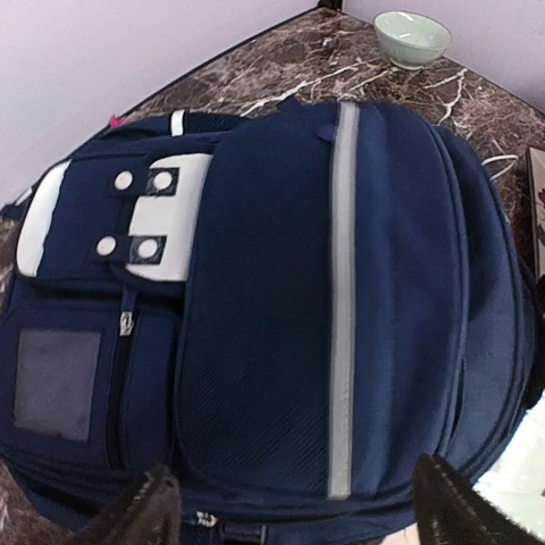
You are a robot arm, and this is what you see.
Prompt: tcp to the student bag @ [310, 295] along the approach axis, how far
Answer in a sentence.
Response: Along where the gripper points, the separation between its tips and the student bag @ [310, 295] is 12.5 centimeters.

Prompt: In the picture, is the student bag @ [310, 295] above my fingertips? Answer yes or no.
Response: Yes.

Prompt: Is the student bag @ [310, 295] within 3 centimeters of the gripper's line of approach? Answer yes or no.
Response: yes

